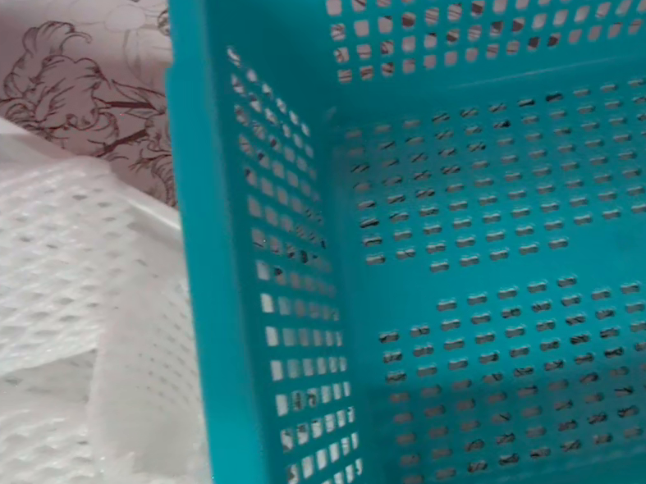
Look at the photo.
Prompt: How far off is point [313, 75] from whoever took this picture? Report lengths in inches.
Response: approximately 10.6 inches

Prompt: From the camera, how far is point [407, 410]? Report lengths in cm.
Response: approximately 25.6 centimetres

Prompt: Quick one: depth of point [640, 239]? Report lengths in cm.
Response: approximately 25.8 centimetres

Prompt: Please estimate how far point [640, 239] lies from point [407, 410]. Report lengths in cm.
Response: approximately 14.1 centimetres

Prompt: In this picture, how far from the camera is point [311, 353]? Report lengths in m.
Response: approximately 0.213 metres

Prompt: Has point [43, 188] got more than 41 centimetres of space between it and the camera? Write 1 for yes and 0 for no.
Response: 0

